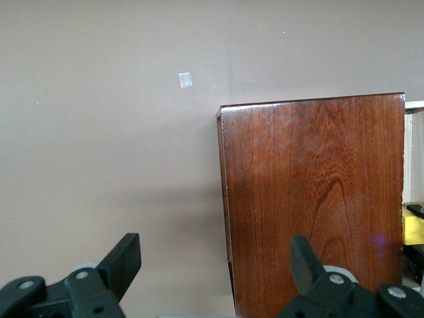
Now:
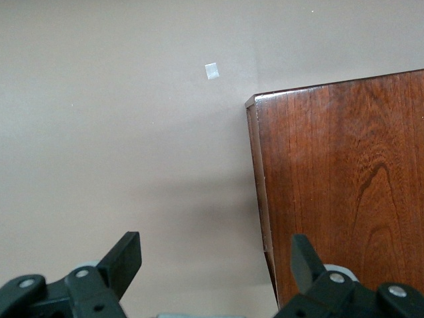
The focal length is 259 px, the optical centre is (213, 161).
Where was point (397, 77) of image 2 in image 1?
[352, 99]
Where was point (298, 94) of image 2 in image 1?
[262, 108]
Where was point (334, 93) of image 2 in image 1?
[296, 110]
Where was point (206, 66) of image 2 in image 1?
[180, 75]
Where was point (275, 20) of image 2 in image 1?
[249, 37]
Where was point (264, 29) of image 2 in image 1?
[238, 44]
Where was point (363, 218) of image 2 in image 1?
[318, 230]
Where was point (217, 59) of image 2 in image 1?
[190, 69]
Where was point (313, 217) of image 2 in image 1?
[272, 228]
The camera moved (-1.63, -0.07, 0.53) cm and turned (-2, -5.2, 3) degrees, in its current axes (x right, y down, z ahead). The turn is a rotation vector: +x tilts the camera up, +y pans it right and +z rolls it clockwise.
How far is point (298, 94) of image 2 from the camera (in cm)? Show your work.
In image 1: (262, 108)
Lens distortion: small
Without the rotation = (262, 108) rotated by (2, 5.2, -3) degrees = (284, 94)
Disparity in x = 284 - 298 = -14 px
Pixels from centre = 284 - 213 = 71 px
Depth = (focal length * move right - pixels from centre * move ahead) / disparity = (259 * (-1.63) - 71 * 0.53) / (-14) = (-422.17 - 37.63) / (-14) = -459.8 / (-14) = 32.8 cm
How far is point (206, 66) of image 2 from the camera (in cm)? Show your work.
In image 1: (180, 75)
Lens distortion: small
Without the rotation = (180, 75) rotated by (2, 5.2, -3) degrees = (199, 67)
Disparity in x = 199 - 206 = -7 px, too small to triangulate
Depth ≈ 53.2 cm
